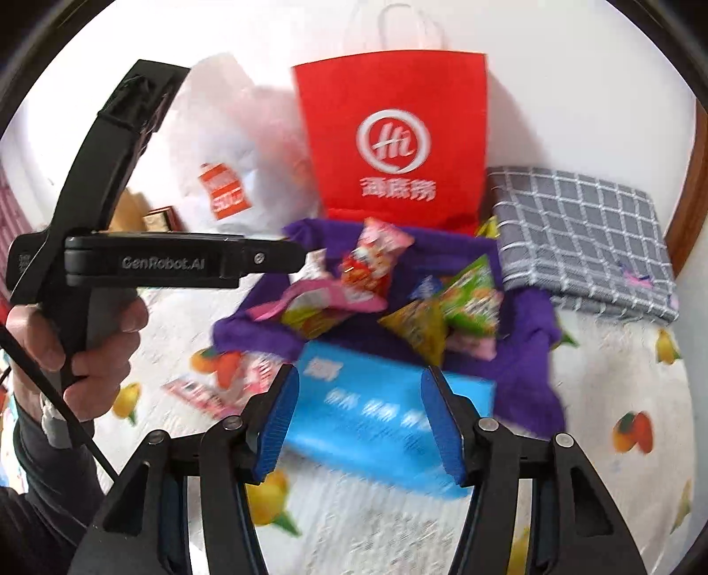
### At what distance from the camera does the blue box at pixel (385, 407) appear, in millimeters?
180

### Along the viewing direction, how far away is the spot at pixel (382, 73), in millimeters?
223

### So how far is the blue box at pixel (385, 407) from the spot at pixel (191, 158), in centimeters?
43.2

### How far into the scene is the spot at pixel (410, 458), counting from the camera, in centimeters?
15.4

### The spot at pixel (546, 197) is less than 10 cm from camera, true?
no

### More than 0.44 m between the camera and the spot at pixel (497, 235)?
no

